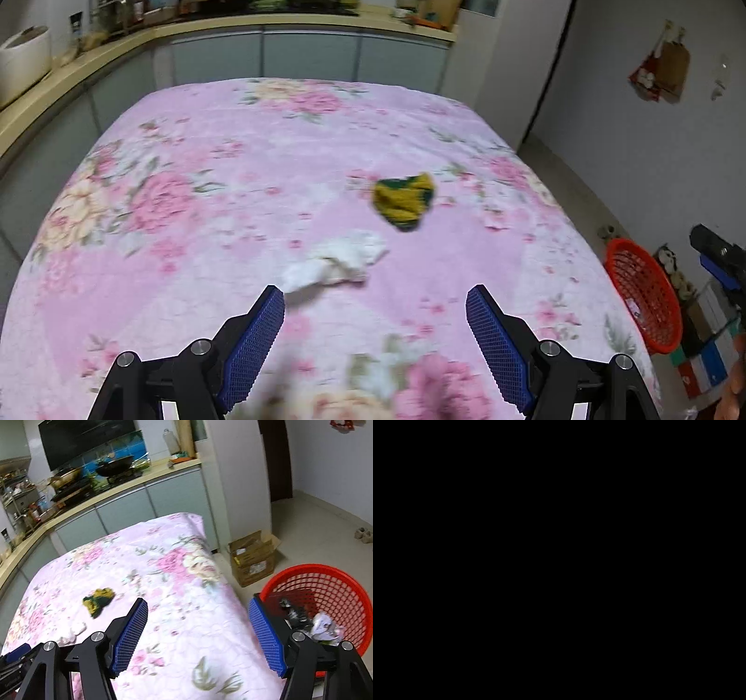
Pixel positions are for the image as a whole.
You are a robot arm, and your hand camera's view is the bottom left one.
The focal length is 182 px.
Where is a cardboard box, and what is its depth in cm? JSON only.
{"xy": [255, 557], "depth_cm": 106.2}
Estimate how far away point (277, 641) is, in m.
0.072
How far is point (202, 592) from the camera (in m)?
0.287
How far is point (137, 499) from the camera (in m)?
1.094
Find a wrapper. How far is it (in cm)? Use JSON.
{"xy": [98, 598], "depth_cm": 30.3}
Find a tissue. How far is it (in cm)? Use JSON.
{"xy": [74, 632], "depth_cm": 27.2}
